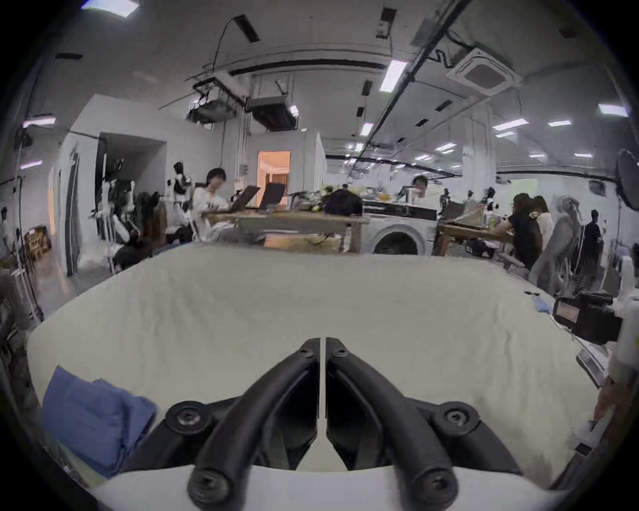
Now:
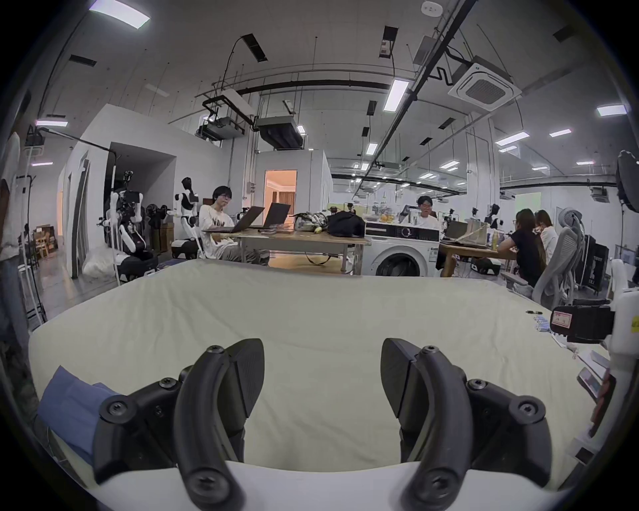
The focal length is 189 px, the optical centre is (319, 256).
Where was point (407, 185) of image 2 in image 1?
[402, 166]
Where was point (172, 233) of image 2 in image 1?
[165, 219]
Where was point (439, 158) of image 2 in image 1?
[435, 140]
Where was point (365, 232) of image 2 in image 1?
[364, 210]
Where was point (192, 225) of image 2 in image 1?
[185, 209]
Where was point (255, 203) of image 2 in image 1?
[250, 184]
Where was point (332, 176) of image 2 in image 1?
[326, 156]
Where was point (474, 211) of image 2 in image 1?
[470, 193]
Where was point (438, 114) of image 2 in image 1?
[435, 96]
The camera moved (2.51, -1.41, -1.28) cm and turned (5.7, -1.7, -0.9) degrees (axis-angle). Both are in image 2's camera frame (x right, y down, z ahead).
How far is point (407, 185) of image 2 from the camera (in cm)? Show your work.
Match in image 1: (402, 166)
Lens distortion: too large to triangulate
Depth by eye ≈ 724.2 cm
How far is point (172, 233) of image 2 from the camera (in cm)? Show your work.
Match in image 1: (165, 219)
Lens distortion: too large to triangulate
Depth by eye ≈ 363.6 cm
